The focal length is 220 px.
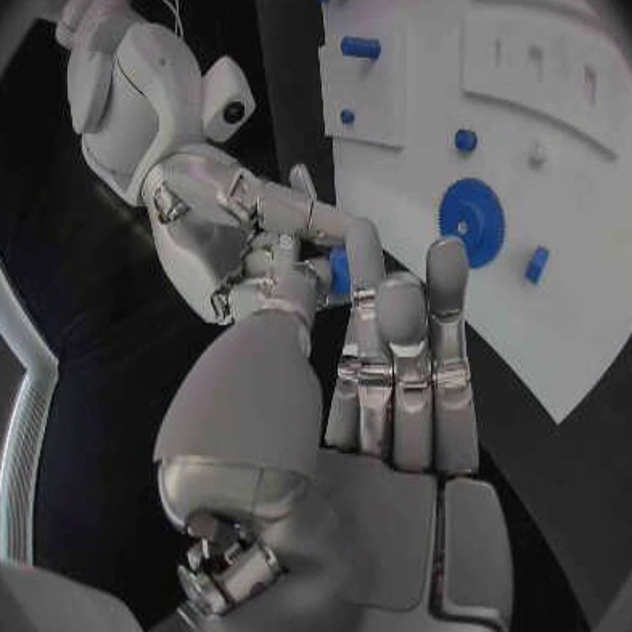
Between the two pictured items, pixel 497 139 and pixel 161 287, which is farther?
pixel 161 287

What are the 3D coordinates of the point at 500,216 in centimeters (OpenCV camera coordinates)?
(13.5, -6.0, 12.3)

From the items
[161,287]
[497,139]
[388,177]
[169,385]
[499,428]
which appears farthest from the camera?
[161,287]

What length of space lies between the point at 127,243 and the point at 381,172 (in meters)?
1.381

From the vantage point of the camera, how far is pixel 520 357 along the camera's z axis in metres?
0.139

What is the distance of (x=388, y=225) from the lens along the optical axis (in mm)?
255

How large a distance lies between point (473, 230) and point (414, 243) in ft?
0.296

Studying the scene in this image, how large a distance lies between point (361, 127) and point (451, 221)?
0.460 ft

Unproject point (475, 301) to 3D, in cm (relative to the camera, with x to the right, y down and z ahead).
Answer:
(14.5, -1.2, 17.1)

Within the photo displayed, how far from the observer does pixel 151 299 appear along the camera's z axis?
116.5 cm

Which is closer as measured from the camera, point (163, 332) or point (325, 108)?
point (325, 108)

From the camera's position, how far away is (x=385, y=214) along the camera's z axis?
0.252 meters

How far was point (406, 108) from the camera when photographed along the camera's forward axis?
6.37 inches

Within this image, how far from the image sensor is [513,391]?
148mm

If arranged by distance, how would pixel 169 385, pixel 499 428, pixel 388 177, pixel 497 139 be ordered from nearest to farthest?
1. pixel 497 139
2. pixel 499 428
3. pixel 388 177
4. pixel 169 385

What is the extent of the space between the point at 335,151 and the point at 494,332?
280mm

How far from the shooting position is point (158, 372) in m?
0.840

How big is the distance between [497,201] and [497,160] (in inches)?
0.99

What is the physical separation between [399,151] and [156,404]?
3.332ft

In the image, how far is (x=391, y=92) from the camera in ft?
0.532

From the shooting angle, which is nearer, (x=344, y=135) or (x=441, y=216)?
(x=441, y=216)

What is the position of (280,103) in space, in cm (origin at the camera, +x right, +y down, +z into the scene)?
(-7.8, -37.0, 39.6)

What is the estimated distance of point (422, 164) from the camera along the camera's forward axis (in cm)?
17.6
